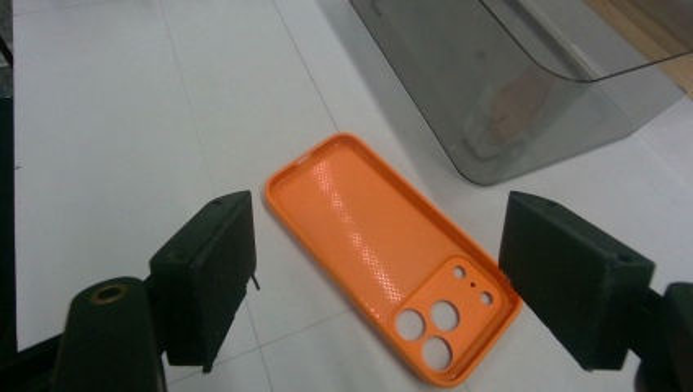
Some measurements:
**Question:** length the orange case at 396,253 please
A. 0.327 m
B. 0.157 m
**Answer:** B

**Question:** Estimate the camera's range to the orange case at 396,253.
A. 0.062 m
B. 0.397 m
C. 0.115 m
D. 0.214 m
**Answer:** D

